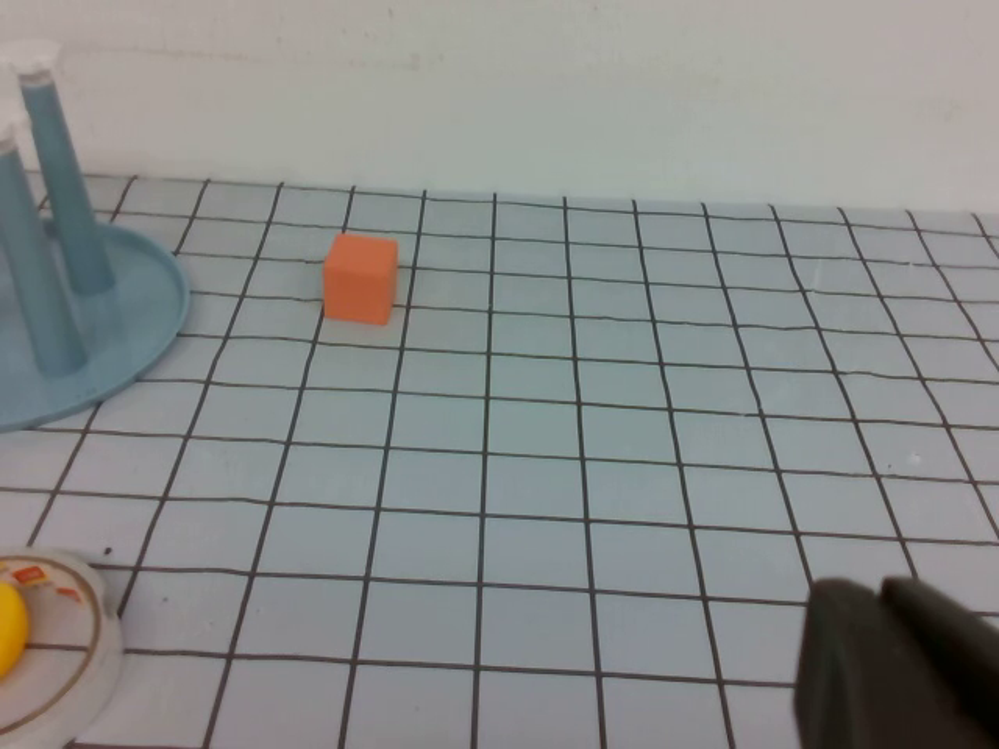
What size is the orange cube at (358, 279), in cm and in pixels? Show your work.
Real size ≈ 5.0 cm
Edge pixels: (355, 321), (363, 236)
Size in pixels = √((363 − 355)² + (321 − 236)²) = 85 px
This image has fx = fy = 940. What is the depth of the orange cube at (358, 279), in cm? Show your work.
Distance = focal length × real size / size in pixels = 940 × 5.0 / 85 = 55.3 cm
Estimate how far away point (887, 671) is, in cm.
8.8
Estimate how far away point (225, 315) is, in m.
0.543
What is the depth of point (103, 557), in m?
0.408
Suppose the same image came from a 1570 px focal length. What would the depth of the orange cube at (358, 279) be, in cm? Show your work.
Distance = focal length × real size / size in pixels = 1570 × 5.0 / 85 = 92.4 cm
